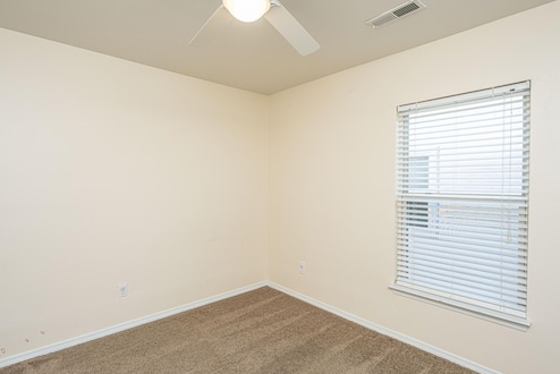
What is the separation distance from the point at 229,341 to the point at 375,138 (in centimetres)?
218

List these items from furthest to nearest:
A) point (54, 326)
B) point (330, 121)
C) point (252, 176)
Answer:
point (252, 176) > point (330, 121) > point (54, 326)

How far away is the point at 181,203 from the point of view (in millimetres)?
3156

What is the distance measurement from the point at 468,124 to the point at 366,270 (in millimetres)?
1489

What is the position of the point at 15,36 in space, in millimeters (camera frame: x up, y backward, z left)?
(1109, -2252, 1953)

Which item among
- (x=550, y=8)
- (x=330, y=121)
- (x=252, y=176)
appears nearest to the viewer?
(x=550, y=8)

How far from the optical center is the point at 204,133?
331 cm

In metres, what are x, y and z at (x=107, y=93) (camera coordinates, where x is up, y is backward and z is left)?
(0.82, -2.67, 1.52)

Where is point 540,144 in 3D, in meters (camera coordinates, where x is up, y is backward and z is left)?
(0.27, -1.91, -1.63)

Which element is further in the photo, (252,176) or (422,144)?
(252,176)

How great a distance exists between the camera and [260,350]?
7.95 ft

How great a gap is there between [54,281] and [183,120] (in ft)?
5.90

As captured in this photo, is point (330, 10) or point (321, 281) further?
point (321, 281)

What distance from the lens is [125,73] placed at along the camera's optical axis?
9.06 feet

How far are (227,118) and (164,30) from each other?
1365 mm

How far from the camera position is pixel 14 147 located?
2263 millimetres

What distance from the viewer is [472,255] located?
7.31 ft

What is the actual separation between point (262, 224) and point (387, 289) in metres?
1.73

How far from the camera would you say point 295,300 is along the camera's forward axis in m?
3.41

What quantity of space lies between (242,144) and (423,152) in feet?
6.60

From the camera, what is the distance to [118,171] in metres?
2.75

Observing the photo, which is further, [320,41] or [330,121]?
[330,121]

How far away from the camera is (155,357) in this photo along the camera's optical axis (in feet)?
7.67
